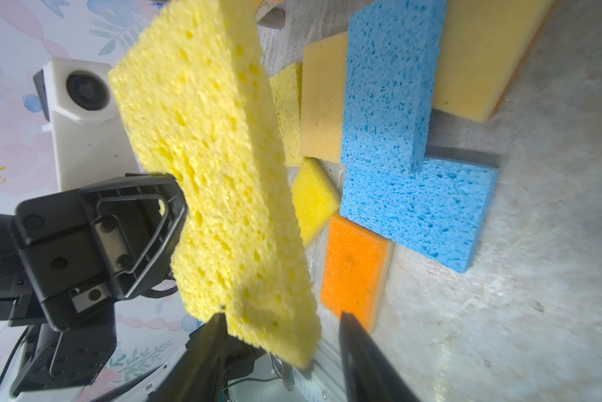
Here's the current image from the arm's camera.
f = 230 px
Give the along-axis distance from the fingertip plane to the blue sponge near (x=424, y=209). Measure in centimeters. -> Approximately 10.1 cm.
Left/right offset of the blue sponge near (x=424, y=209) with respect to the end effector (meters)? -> Close to 0.117 m to the right.
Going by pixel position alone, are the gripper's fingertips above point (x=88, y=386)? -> Yes.
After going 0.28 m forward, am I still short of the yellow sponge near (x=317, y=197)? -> no
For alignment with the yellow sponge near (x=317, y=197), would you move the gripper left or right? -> Right for the yellow sponge near (x=317, y=197).
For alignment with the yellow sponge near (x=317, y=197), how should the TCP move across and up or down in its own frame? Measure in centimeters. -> You'd move 4.5 cm to the right and 4.5 cm down.
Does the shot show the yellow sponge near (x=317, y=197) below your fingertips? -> No.
